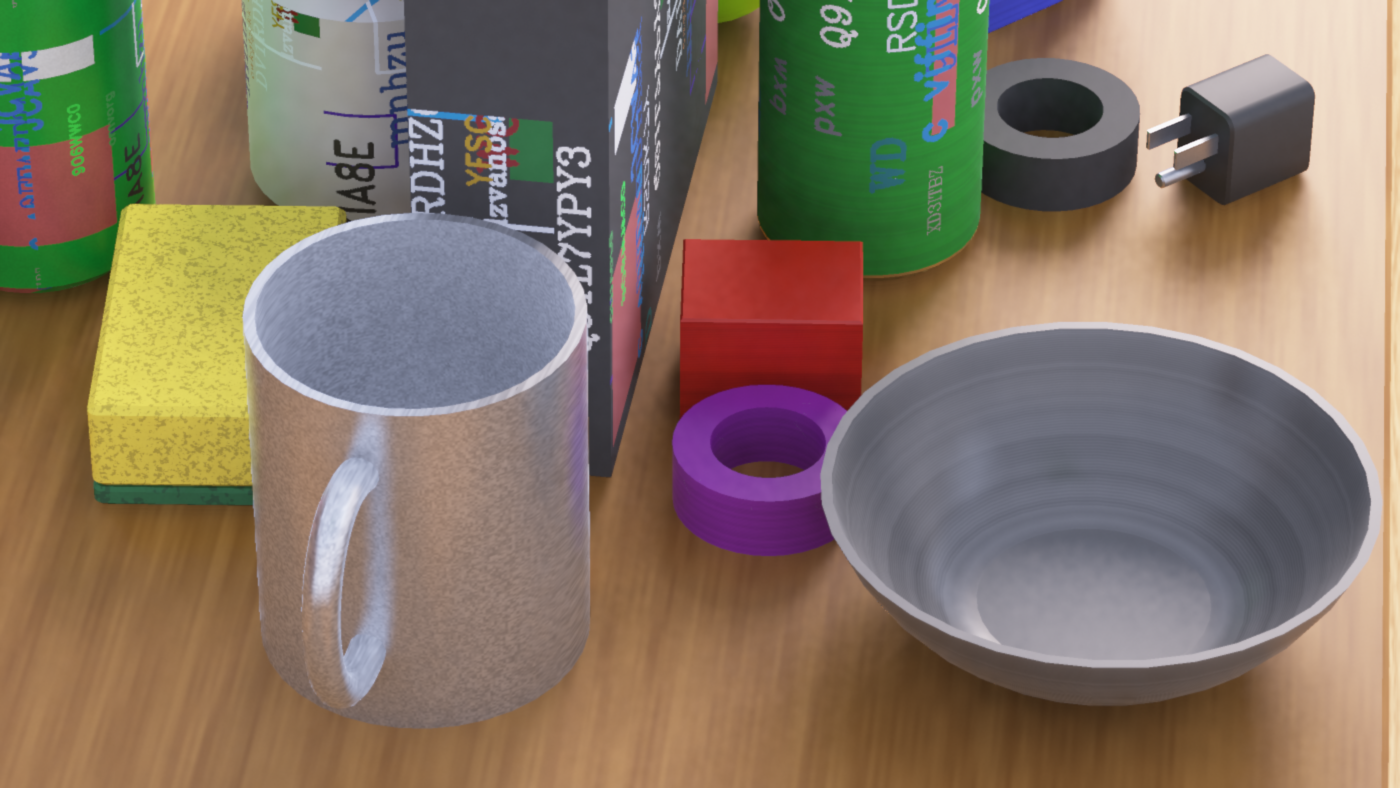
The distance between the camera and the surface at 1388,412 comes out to 1.54 m.
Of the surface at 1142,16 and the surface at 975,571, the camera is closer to the surface at 975,571.
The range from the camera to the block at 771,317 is 1.51 m.
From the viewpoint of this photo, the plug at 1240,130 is 1.60 m away.
